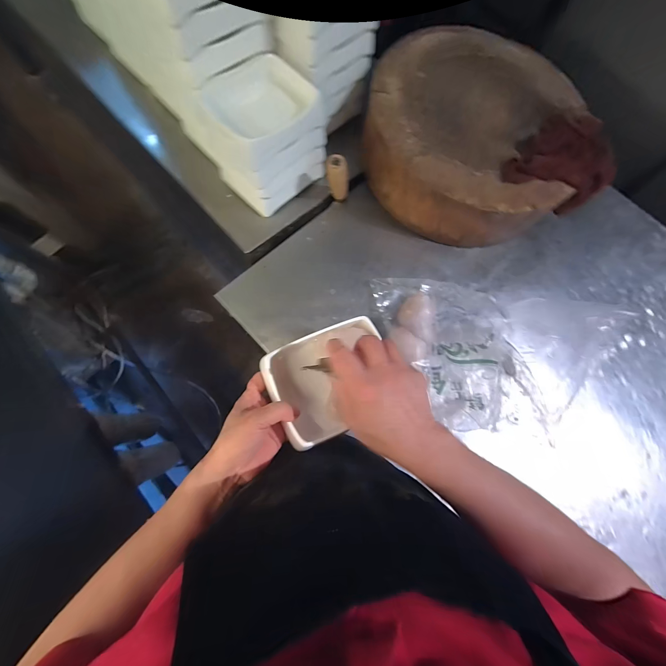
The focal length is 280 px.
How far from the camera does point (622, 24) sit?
0.834m

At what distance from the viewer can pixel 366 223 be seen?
0.558 meters

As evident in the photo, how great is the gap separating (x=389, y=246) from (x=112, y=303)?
1327mm

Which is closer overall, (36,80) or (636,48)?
(636,48)

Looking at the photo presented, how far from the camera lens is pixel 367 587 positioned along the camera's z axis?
0.163 m

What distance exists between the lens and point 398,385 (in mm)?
269

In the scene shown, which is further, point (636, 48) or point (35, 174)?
point (35, 174)

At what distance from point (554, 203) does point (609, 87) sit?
924 millimetres

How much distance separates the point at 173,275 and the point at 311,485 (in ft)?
4.291

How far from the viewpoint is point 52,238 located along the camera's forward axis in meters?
1.182

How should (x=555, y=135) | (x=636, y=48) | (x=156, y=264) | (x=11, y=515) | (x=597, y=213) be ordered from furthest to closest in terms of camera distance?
1. (x=156, y=264)
2. (x=636, y=48)
3. (x=597, y=213)
4. (x=555, y=135)
5. (x=11, y=515)

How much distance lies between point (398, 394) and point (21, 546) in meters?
0.571

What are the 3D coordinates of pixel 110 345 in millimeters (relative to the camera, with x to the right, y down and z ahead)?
(-848, 47, 1084)

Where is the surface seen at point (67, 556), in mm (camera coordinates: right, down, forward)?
(-406, 341, 435)

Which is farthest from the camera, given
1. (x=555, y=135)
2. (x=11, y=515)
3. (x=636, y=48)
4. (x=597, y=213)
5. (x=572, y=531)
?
(x=636, y=48)

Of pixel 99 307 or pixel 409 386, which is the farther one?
pixel 99 307

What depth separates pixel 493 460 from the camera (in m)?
0.486

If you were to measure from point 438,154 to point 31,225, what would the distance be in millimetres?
1537

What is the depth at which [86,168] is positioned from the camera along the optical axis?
1.314 meters

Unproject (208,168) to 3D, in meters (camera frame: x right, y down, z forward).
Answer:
(-0.238, -0.313, 0.543)

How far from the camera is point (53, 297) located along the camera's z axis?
118.1 centimetres

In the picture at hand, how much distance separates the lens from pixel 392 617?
0.150 metres

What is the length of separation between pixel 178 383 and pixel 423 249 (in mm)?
1066
